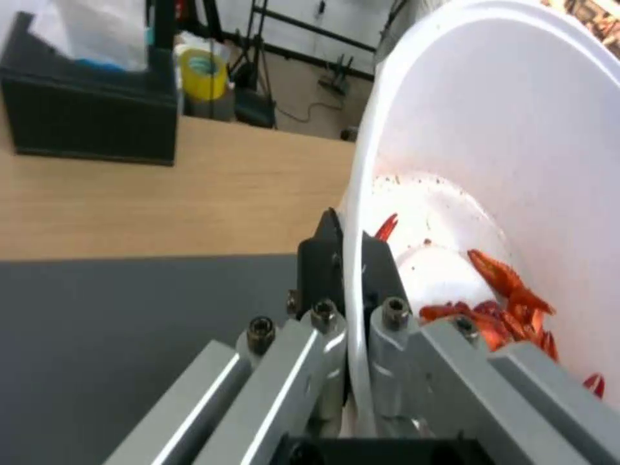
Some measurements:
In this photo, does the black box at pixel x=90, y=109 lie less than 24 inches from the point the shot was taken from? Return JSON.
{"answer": true}
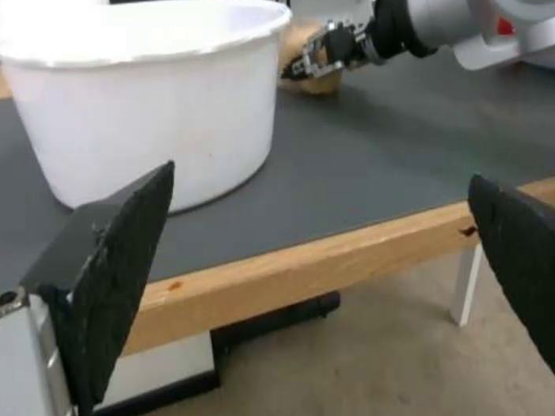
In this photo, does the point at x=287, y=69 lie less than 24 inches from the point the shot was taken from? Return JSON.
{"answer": true}
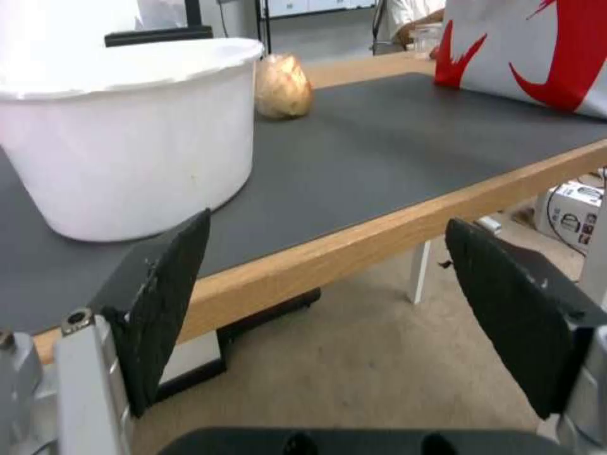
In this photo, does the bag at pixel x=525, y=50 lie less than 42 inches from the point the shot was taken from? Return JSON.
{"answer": true}
